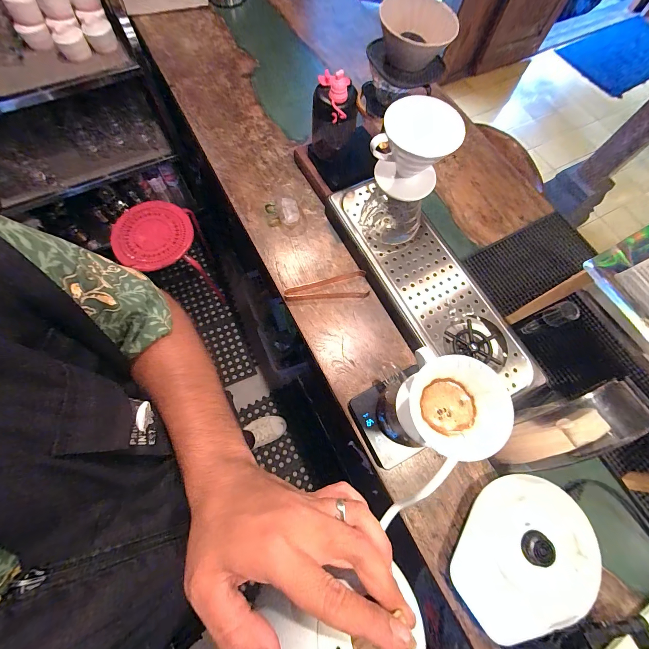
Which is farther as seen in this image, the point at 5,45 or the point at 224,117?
the point at 5,45

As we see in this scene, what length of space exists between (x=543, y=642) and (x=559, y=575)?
84mm

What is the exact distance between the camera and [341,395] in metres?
0.538

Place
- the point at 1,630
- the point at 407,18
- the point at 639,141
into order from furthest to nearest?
the point at 639,141 > the point at 407,18 > the point at 1,630

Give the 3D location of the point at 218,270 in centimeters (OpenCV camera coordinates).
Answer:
(-53.9, -27.7, 149.9)

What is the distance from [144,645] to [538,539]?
50.0 centimetres

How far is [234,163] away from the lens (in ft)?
2.284

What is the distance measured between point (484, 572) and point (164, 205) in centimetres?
133.8

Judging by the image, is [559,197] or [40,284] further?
[559,197]

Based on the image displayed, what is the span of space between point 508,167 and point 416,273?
39.5 cm

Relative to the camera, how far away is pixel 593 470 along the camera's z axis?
0.497 metres

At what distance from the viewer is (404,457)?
48.0 centimetres

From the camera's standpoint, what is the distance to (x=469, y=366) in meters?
0.352

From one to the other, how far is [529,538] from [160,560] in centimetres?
49.4

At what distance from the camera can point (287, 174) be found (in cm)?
69.0

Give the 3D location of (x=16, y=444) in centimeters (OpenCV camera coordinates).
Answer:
(-16.9, 6.6, 16.1)

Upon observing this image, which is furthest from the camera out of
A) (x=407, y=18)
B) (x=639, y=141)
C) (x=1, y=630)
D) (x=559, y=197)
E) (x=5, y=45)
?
(x=559, y=197)

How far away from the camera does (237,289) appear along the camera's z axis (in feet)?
4.670

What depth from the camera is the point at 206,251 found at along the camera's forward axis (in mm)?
1471

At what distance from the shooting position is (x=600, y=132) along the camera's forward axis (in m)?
1.751

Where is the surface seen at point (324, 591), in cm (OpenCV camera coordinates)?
(0.0, 16.1, 17.7)

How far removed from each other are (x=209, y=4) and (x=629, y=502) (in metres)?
1.564

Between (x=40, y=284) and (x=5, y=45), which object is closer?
(x=40, y=284)
